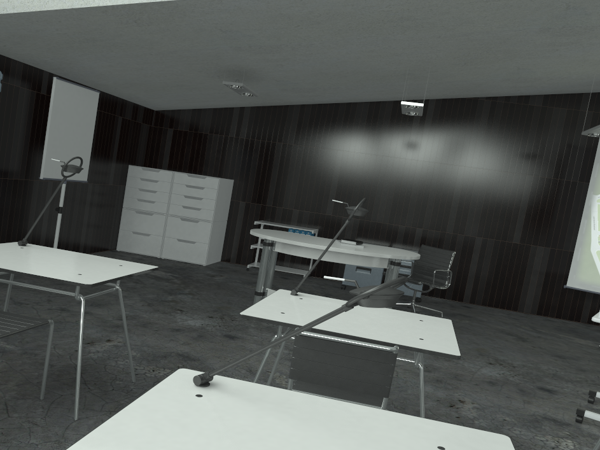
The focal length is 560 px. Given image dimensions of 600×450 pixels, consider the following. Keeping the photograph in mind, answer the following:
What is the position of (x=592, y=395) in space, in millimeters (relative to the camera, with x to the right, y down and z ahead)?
(2045, 1191, 3919)

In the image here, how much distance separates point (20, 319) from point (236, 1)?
8.02ft

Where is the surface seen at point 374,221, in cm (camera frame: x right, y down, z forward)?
(100, -4, 756)

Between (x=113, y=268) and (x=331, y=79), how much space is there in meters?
3.97

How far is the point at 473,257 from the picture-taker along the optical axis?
289 inches

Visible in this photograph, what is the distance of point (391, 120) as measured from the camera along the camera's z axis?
294 inches

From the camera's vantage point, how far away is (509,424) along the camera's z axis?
10.9 ft

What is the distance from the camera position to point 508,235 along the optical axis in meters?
7.23

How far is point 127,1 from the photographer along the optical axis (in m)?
3.85

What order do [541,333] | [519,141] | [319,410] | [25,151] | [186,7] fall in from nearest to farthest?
[319,410], [186,7], [25,151], [541,333], [519,141]

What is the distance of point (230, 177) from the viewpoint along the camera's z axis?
26.0ft

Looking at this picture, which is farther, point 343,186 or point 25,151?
point 343,186

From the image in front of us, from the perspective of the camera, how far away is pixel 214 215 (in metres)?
7.36

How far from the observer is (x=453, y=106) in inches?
288

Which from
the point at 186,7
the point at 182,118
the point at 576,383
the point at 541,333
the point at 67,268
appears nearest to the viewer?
the point at 67,268

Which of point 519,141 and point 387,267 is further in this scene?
point 519,141

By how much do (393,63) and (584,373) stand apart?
3.28 meters

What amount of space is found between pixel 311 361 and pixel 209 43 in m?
3.47

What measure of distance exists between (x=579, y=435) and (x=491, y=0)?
283 centimetres

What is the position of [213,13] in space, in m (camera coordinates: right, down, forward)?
(-0.62, -1.51, 4.05)

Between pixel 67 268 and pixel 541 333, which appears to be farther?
pixel 541 333

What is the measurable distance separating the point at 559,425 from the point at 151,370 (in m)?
2.50

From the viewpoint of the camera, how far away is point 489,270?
7303mm
